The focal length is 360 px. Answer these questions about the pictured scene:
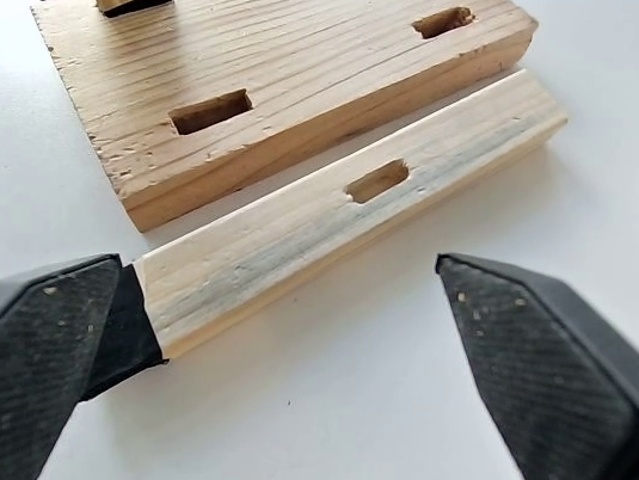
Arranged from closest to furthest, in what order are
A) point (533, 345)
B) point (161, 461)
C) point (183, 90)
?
point (533, 345)
point (161, 461)
point (183, 90)

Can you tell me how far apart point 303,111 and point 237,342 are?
89 mm

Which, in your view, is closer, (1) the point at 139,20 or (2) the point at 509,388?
(2) the point at 509,388

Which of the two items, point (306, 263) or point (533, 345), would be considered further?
point (306, 263)

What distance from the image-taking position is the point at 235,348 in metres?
0.12

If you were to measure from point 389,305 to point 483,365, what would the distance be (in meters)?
0.05

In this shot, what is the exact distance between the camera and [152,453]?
0.10m

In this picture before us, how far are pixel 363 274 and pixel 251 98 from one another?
8.1 centimetres

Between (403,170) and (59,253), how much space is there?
13.1 centimetres

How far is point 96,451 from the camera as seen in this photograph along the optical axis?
102 millimetres

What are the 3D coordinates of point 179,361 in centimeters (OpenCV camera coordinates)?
(-4.6, 4.0, 11.6)

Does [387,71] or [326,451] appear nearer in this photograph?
[326,451]

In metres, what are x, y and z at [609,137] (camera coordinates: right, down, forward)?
(0.131, -0.046, 0.174)

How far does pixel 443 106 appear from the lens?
0.594 ft

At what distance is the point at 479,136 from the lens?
14.8 cm

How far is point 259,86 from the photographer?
0.14m

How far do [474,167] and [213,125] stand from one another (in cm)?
9.9

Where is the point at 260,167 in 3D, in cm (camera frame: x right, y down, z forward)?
(-2.4, -2.9, 14.5)

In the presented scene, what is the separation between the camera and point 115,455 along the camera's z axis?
103 millimetres

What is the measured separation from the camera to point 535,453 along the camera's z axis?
0.214ft

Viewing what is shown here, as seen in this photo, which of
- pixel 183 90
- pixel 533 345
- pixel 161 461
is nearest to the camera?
pixel 533 345

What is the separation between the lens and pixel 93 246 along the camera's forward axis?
129 millimetres
